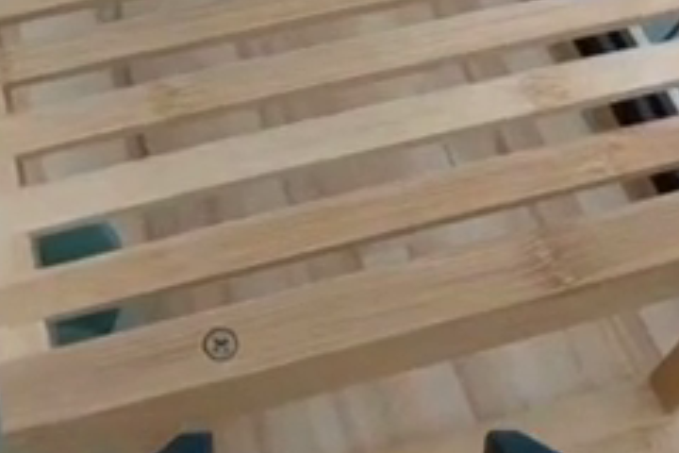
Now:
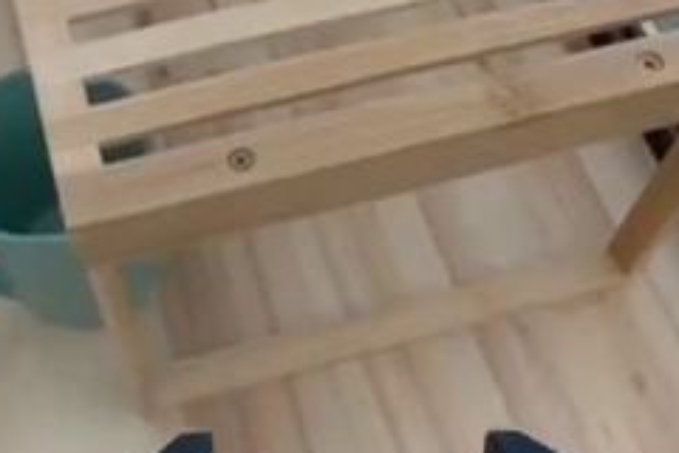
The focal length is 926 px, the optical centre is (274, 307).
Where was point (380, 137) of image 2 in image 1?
[397, 312]
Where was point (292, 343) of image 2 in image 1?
out of view
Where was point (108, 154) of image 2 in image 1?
[60, 331]
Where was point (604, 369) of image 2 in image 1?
out of view
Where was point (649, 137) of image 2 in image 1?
out of view
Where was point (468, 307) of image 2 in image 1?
hidden
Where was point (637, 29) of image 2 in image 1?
out of view
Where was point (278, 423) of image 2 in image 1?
out of view
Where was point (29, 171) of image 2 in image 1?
out of view
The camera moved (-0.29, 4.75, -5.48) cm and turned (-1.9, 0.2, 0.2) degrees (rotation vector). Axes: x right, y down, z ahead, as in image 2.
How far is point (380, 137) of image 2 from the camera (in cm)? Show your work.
In image 1: (397, 312)
Lens distortion: small
Without the rotation = (397, 312) rotated by (1.9, -0.2, -0.2) degrees = (394, 281)
Disparity in y = 281 - 137 = 144 px
Pixels from centre = 281 - 307 = -26 px
Depth = (focal length · move down - pixels from centre · move ahead) / disparity = (926 · 4.75 - (-26) · (-5.48)) / 144 = (4398.5 - 142.48) / 144 = 4256.02 / 144 = 29.6 cm
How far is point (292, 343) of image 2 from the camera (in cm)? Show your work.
In image 1: out of view, so can't triangulate
Depth by eye ≈ 43.9 cm
